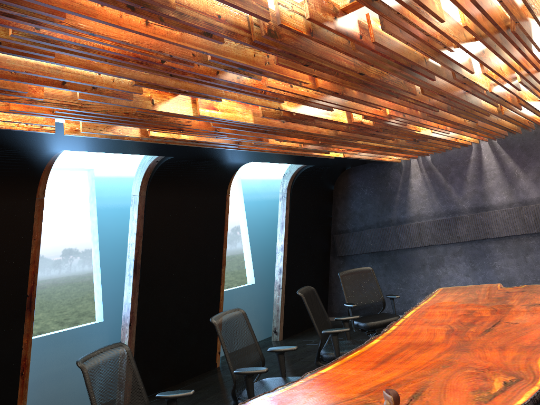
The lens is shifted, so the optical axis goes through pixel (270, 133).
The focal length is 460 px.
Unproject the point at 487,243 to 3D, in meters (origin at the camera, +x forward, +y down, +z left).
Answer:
(8.02, 1.92, -3.76)

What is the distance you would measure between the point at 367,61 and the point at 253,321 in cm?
698

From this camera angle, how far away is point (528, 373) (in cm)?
268

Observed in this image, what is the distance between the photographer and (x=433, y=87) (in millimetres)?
4206

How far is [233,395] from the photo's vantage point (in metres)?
3.85

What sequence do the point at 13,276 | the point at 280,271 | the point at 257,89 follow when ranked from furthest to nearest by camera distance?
the point at 280,271 > the point at 13,276 > the point at 257,89

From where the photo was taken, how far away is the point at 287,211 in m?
8.80

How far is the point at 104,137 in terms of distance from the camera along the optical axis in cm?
421

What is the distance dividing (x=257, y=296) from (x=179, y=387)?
2.84 metres

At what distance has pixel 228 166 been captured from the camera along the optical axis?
714cm

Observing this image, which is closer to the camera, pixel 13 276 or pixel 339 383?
pixel 339 383

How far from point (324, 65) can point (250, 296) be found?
685cm

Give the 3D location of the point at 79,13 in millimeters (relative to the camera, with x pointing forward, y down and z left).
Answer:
(2122, -547, 872)

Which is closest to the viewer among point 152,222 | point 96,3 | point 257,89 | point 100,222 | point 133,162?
point 96,3

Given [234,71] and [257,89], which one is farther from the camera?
[257,89]

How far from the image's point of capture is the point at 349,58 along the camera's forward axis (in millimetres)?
3435

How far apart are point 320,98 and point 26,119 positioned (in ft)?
7.75

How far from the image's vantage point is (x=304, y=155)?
666cm

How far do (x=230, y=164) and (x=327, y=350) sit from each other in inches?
121

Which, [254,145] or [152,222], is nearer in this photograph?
[254,145]

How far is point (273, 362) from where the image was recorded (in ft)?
23.2

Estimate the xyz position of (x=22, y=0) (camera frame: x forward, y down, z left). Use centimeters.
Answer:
(200, -57, 107)

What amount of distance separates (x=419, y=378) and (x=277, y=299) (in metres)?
6.09
